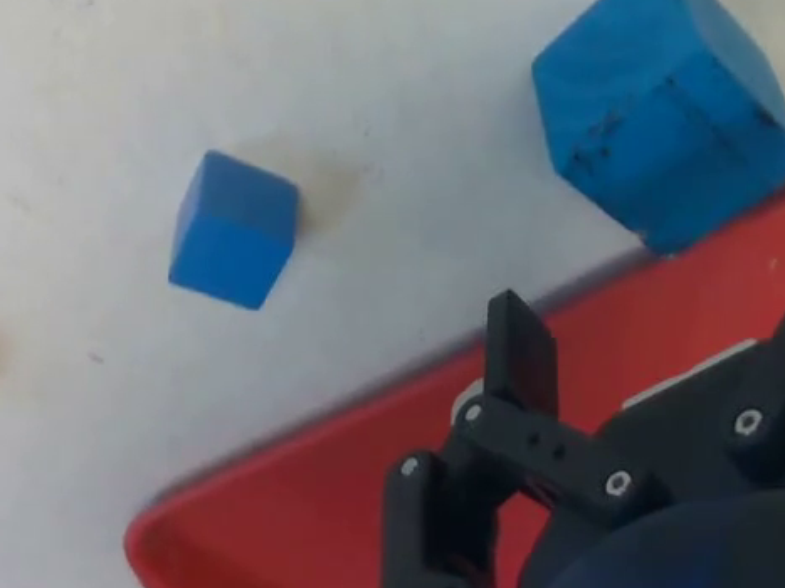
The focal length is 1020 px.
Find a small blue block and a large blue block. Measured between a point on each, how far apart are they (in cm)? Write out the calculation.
Small blue block: at (236, 227), depth: about 28.7 cm
Large blue block: at (668, 98), depth: about 23.8 cm
Offset across the image: about 11.7 cm
Depth offset = 28.7 - 23.8 = 4.9 cm
Distance = sqrt(offset across the image^2 + depth offset^2) = sqrt(11.7^2 + 4.9^2) = 12.7 cm
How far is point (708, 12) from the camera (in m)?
0.256
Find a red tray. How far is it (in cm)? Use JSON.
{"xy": [331, 523], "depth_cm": 44.2}
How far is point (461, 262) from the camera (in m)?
0.342
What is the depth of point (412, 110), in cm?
29.7
